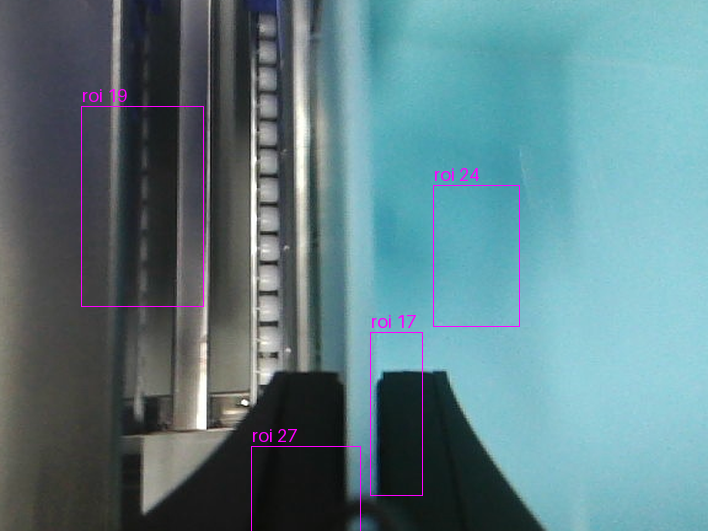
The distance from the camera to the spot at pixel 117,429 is 21.9 centimeters.
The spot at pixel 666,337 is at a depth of 20.9 centimeters.
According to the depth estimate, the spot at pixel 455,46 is 21.2 centimeters from the camera.
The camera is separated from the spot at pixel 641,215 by 21.0 centimeters.
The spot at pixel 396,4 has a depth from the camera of 20.4 centimeters.
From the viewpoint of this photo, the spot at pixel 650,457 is 20.5 centimeters away.
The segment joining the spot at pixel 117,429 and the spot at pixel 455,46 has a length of 18.1 centimeters.
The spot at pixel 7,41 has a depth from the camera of 21.8 centimeters.
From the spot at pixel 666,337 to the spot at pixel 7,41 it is 25.5 centimeters.
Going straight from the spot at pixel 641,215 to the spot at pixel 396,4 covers 11.0 centimeters.
